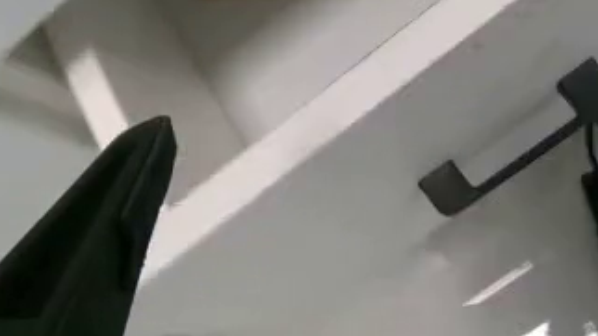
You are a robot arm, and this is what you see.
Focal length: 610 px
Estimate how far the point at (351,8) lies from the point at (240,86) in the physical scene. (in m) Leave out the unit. 0.101
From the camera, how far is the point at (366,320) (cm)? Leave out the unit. 72.7
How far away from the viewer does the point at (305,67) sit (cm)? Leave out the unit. 44.4
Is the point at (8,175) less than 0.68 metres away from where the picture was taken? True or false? True.
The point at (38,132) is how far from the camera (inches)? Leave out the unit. 12.1
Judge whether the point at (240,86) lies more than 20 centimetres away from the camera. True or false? True.
